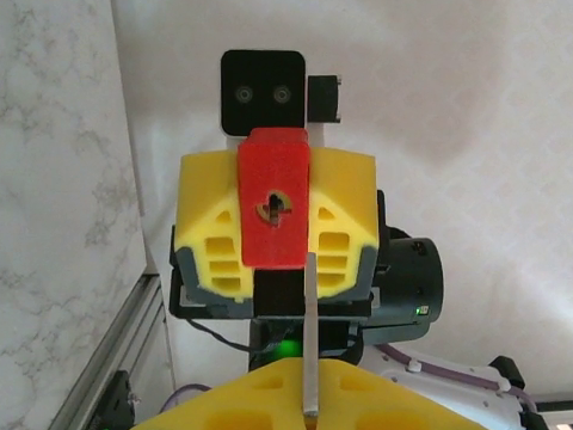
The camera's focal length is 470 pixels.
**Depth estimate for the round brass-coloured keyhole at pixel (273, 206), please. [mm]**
131 millimetres.

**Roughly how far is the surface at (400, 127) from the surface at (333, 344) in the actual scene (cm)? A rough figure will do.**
43 centimetres.

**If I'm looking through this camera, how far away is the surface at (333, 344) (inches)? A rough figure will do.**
12 inches.

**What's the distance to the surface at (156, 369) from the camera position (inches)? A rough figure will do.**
26 inches.

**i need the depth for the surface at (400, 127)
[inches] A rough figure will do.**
26 inches.

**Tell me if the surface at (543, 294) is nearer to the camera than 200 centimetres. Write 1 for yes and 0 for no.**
1

